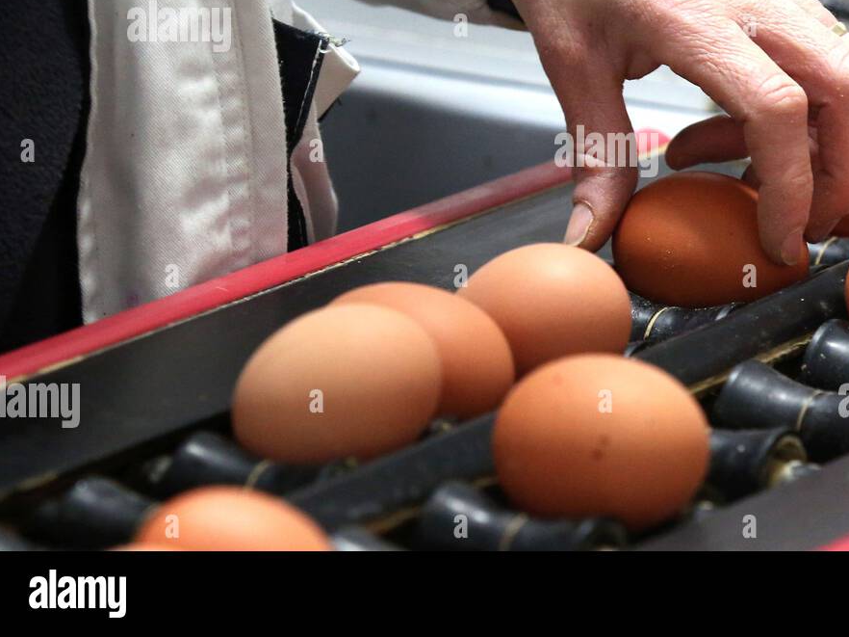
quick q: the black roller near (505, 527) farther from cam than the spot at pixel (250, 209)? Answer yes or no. no
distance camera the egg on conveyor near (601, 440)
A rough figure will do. 61 cm
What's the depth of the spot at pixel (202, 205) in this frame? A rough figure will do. 78 cm
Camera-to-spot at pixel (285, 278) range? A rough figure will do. 76 cm
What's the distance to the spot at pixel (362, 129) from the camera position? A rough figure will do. 101 cm
